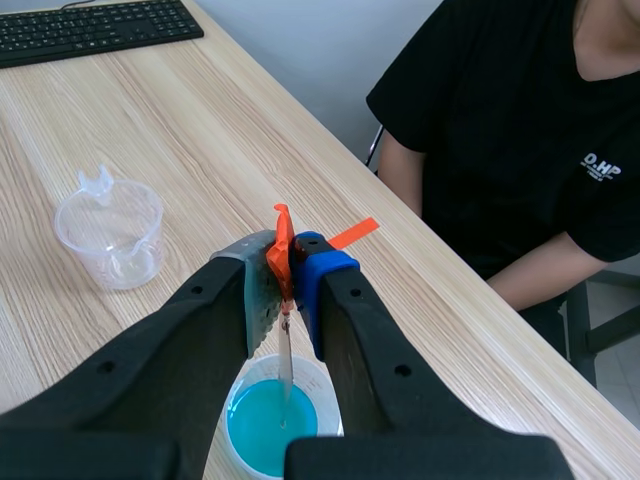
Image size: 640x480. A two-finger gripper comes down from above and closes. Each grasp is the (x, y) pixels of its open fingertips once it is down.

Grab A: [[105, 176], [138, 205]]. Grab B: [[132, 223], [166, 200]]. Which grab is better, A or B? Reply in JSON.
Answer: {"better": "B", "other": "finger_hits_object"}

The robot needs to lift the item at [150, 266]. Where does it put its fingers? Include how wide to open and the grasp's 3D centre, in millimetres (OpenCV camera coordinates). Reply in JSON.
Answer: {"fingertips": [[122, 226], [165, 191]], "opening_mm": 61, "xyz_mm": [-194, -32, 418]}

